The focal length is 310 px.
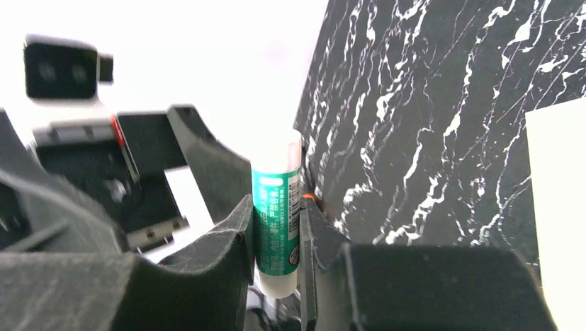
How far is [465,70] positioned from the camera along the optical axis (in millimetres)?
354

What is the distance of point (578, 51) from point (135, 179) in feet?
1.240

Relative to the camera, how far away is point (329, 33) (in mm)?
626

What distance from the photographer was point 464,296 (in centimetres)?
3.0

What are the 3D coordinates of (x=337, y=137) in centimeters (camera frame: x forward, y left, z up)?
(54.6, -7.9, 5.0)

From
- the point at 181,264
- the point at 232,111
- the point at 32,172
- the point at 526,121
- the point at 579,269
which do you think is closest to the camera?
the point at 181,264

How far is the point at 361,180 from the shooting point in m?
0.474

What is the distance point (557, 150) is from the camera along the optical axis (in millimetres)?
264

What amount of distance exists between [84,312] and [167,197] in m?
0.215

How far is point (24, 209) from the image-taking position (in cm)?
15.3

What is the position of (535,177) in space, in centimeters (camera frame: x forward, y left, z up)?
(27.5, -22.1, -1.1)

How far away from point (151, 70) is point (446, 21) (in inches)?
19.87

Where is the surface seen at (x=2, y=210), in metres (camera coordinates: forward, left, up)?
(0.147, 0.140, -0.022)

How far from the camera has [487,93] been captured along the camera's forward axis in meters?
0.326

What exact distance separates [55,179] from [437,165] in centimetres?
36.0

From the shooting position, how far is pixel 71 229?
0.415ft

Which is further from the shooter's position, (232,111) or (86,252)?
(232,111)

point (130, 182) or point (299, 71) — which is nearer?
point (130, 182)

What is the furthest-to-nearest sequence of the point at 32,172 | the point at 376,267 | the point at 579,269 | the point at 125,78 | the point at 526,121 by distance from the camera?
the point at 125,78
the point at 526,121
the point at 579,269
the point at 32,172
the point at 376,267

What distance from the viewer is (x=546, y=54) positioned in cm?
28.5

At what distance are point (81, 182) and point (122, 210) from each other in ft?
0.097

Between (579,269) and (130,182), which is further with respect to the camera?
(579,269)
